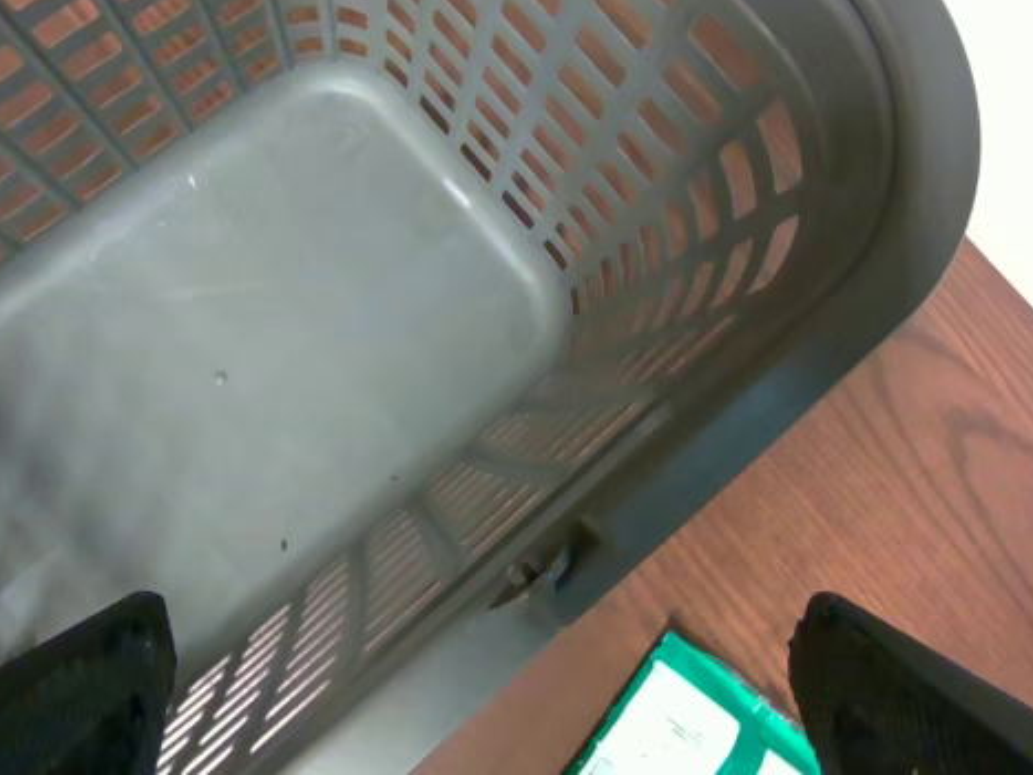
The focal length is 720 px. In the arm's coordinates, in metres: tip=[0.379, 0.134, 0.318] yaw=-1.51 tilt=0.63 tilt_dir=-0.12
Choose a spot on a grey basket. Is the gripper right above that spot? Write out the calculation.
Grey basket: pixel (266, 379)
Going straight down, the gripper lands at: (404, 527)
Gap right in the image ~ -0.079 m
Gap up in the image ~ 0.082 m
Image right, in the arm's axes = (cos(yaw), sin(yaw)) = (cos(-1.51), sin(-1.51)) = (0.061, -0.998)
Image up, in the arm's axes = (-sin(yaw), cos(yaw)) = (0.998, 0.061)
Move = gap right * image right + gap up * image up = -0.079 * (0.061, -0.998) + 0.082 * (0.998, 0.061) = (0.077, 0.084) m
Target = tip + move = (0.379, 0.134) + (0.077, 0.084) = (0.456, 0.218) m
Distance to move = sqrt(0.077**2 + 0.084**2) = 0.114 m
Lined up (within 0.02 m)? 0.114 >= 0.02, so no
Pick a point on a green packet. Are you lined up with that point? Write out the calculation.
Green packet: pixel (689, 722)
Going straight down, the gripper lands at: (404, 527)
Gap right in the image ~ 0.164 m
Gap up in the image ~ -0.109 m
Image right, in the arm's axes = (cos(yaw), sin(yaw)) = (cos(-1.51), sin(-1.51)) = (0.061, -0.998)
Image up, in the arm's axes = (-sin(yaw), cos(yaw)) = (0.998, 0.061)
Move = gap right * image right + gap up * image up = 0.164 * (0.061, -0.998) + (-0.109) * (0.998, 0.061) = (-0.099, -0.170) m
Target = tip + move = (0.379, 0.134) + (-0.099, -0.170) = (0.280, -0.036) m
Distance to move = sqrt((-0.099)**2 + (-0.170)**2) = 0.197 m
Lined up (within 0.02 m)? 0.197 >= 0.02, so no
